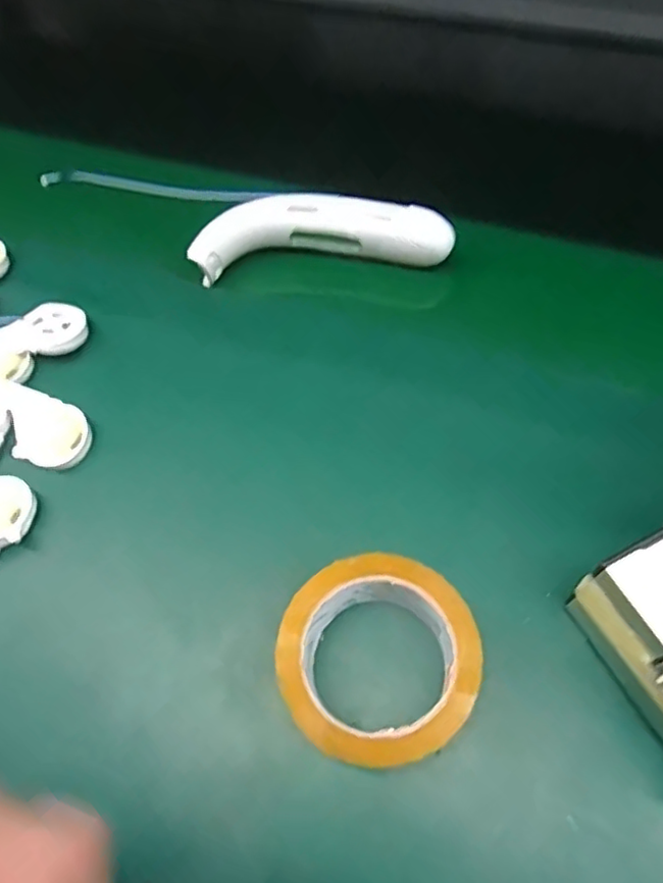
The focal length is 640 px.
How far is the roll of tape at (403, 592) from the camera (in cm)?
34.7
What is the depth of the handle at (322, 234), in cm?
50.7
